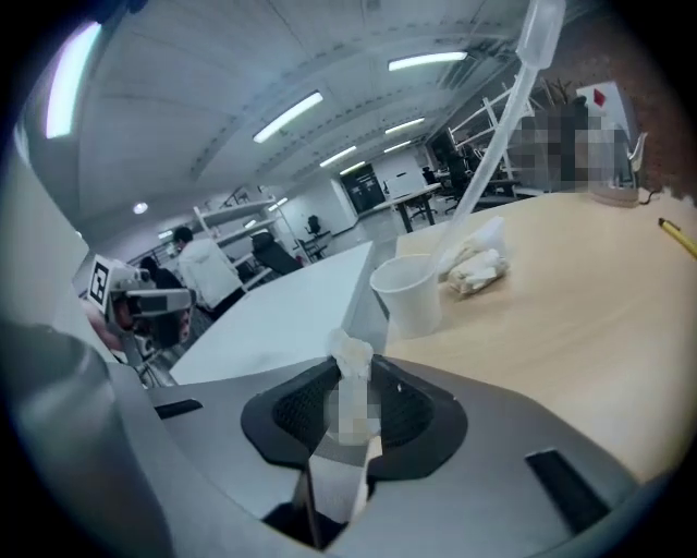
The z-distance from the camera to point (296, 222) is 6.46 m.
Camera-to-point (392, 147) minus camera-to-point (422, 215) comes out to 1.11 m.
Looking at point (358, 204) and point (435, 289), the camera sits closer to point (435, 289).
